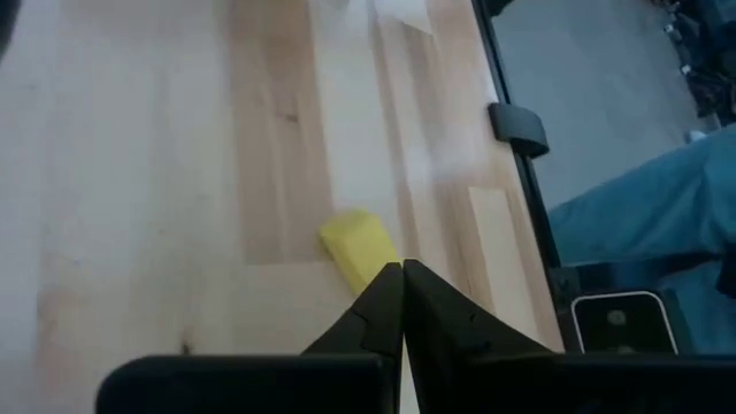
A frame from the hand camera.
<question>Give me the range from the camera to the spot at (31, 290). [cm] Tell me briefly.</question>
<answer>The spot at (31, 290) is at a depth of 9.4 cm.</answer>
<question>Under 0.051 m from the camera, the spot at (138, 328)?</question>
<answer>no</answer>
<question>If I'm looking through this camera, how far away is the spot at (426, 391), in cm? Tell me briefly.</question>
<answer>The z-distance from the camera to the spot at (426, 391) is 7.9 cm.</answer>
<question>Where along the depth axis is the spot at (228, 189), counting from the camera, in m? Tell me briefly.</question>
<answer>The spot at (228, 189) lies at roughly 0.132 m from the camera.</answer>
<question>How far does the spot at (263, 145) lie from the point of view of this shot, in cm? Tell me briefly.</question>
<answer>The spot at (263, 145) appears at a camera distance of 14.5 cm.</answer>
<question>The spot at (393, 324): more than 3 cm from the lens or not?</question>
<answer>yes</answer>
